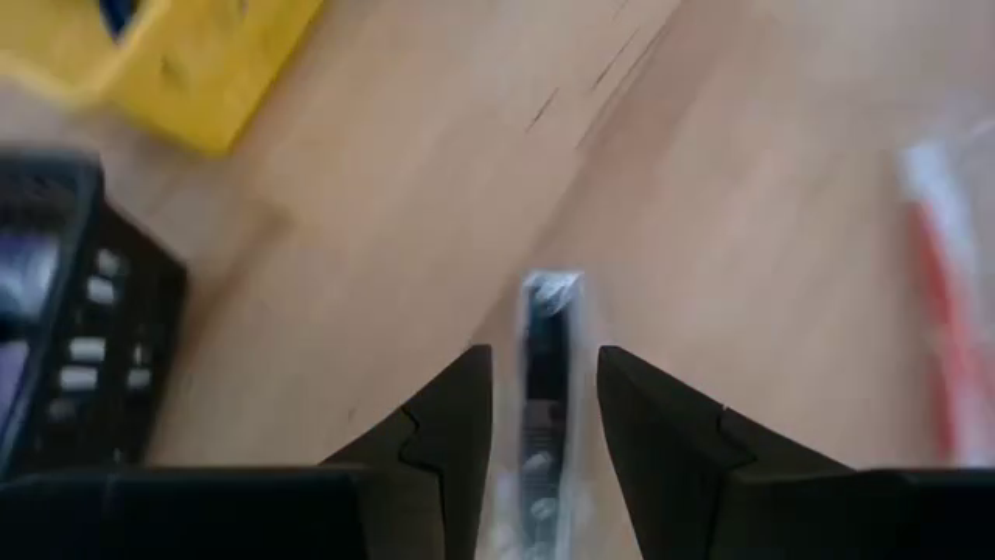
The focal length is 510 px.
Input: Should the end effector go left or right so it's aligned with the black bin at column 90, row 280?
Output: left
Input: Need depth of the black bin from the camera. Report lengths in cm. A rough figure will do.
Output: 12
